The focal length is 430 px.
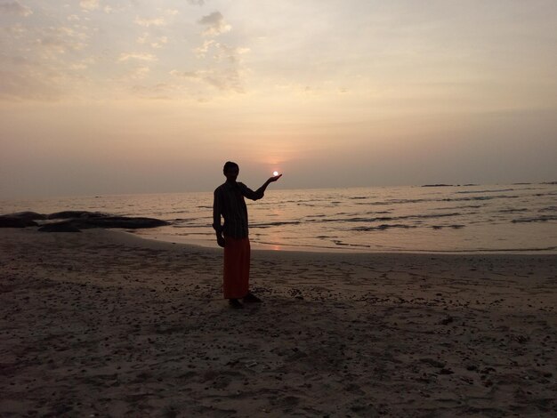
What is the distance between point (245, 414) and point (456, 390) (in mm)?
1866

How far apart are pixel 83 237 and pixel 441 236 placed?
1617 cm

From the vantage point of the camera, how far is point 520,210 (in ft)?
110

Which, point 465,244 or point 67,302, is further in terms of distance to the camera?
point 465,244

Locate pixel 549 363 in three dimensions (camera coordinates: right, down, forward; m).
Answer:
(2.71, 1.55, 4.34)

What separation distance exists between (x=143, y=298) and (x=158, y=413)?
4.08 m

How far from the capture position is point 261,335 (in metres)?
5.28

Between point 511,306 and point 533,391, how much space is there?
335 centimetres

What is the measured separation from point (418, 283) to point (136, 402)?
686cm

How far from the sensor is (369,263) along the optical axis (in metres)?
11.9

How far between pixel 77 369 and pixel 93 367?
14cm

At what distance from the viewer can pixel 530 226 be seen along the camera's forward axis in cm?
2228

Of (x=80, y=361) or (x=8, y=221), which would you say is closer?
(x=80, y=361)

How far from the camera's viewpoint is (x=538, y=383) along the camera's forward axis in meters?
3.90

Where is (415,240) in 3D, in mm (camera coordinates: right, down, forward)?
(5851, 1344, 18469)

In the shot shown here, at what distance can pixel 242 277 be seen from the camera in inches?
264

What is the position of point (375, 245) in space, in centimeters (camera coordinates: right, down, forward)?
(390, 144, 1739)

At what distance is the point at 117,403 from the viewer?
3.56 meters

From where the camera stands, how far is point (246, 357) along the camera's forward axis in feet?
15.0

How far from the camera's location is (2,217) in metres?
24.9

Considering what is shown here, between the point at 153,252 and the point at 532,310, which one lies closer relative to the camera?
the point at 532,310

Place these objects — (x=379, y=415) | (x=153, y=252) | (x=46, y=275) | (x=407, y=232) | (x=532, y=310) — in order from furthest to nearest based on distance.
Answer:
(x=407, y=232)
(x=153, y=252)
(x=46, y=275)
(x=532, y=310)
(x=379, y=415)

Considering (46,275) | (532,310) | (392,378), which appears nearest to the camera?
(392,378)
